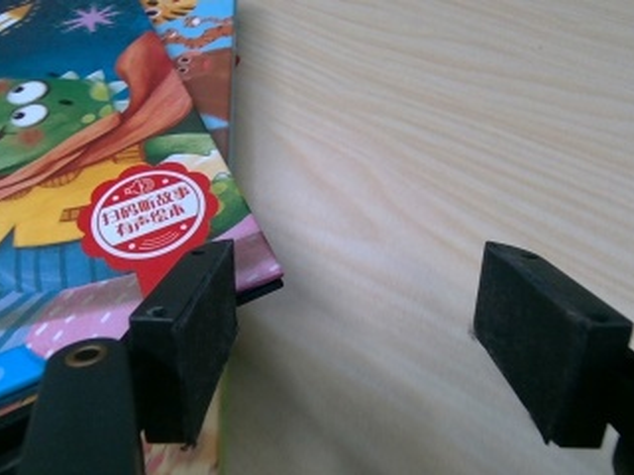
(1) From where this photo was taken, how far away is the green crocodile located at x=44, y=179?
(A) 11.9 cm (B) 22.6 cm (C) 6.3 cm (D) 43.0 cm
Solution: (A)
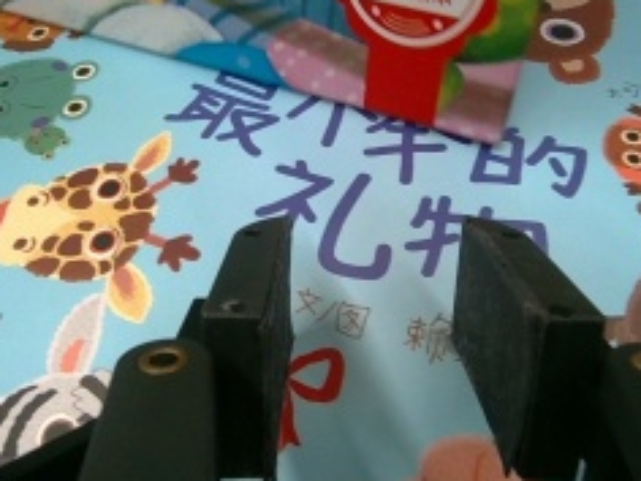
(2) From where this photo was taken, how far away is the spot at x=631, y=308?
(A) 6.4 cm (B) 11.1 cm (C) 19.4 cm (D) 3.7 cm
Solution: (B)
